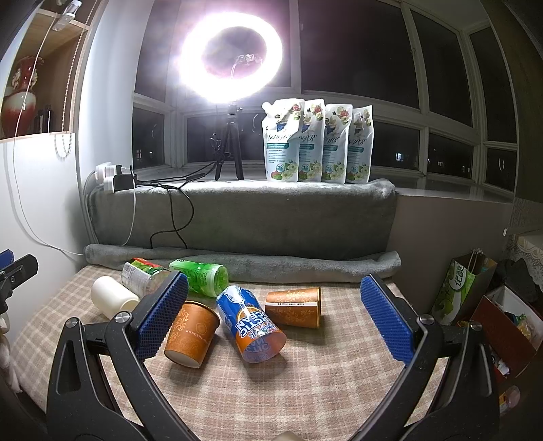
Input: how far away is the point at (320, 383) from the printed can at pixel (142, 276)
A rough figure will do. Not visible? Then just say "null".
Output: ~0.31 m
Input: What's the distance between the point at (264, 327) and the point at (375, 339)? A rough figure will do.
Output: ~0.18 m
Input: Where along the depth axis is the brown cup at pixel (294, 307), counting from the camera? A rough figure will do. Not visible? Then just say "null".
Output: ~0.28 m
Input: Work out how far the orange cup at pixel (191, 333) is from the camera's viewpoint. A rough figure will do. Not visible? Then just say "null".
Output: ~0.22 m
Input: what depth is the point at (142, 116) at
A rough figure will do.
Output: ~0.78 m
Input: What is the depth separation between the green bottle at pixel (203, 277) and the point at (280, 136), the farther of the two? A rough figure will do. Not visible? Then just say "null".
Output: ~0.15 m
